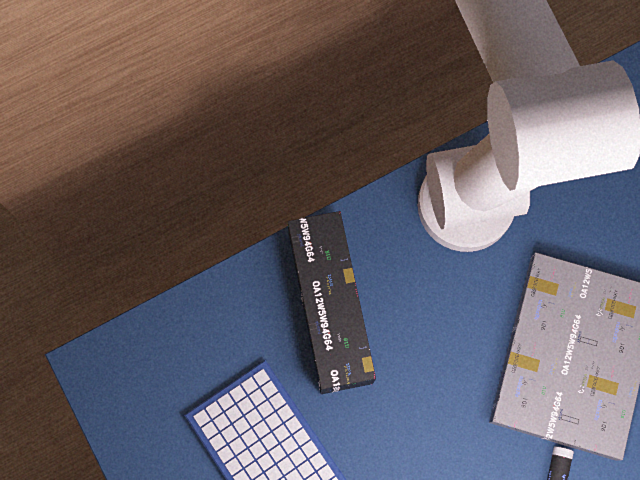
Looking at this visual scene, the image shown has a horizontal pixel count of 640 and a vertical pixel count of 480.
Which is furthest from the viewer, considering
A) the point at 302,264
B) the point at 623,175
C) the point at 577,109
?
the point at 623,175

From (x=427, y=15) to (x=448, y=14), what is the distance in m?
0.076

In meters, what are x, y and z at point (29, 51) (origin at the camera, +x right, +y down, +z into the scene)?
(-0.393, -0.255, 1.417)

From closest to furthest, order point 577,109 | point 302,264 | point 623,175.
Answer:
1. point 577,109
2. point 302,264
3. point 623,175

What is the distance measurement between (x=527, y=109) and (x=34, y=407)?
5.257 ft

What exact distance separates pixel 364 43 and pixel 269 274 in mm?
740

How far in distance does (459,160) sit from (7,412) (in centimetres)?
131.3

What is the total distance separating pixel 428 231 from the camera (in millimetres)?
1454

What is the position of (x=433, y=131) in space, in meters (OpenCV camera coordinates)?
(0.258, -0.247, 2.380)

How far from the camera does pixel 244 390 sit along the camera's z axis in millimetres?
1398

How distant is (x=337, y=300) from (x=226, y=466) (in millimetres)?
262

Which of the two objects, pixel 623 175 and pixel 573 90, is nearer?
pixel 573 90

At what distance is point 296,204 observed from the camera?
7.667ft

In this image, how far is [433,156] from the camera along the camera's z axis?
1344mm

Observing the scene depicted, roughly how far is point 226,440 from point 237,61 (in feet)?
2.324

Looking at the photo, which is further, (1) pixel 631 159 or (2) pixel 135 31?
(2) pixel 135 31

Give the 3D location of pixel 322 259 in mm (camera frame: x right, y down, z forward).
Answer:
(3, 26, 1380)

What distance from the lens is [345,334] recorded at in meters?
1.357

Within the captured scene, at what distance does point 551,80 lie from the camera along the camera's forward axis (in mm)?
929

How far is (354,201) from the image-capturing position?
1475 mm

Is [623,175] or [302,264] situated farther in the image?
[623,175]

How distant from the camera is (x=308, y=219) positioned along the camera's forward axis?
54.81 inches

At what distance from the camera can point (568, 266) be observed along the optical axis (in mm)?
1423
